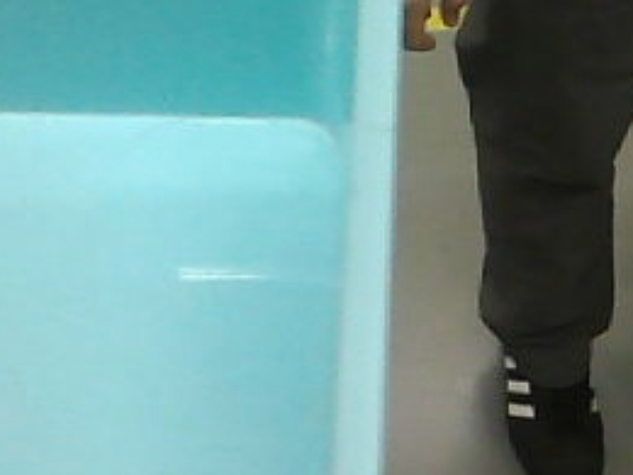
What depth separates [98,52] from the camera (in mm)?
252

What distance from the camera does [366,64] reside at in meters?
0.122

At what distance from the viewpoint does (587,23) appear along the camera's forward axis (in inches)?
37.07

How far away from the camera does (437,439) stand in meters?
1.443

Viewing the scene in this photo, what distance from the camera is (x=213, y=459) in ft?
0.749

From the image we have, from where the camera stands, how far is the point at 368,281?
0.373 ft

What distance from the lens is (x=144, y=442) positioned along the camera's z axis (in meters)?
0.230

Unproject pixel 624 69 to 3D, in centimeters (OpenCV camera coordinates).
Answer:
(25.2, -13.8, 99.2)

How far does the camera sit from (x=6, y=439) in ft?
0.754

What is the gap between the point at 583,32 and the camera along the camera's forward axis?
95.1 centimetres

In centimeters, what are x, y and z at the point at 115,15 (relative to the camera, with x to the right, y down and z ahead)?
(-4.1, -4.6, 24.8)
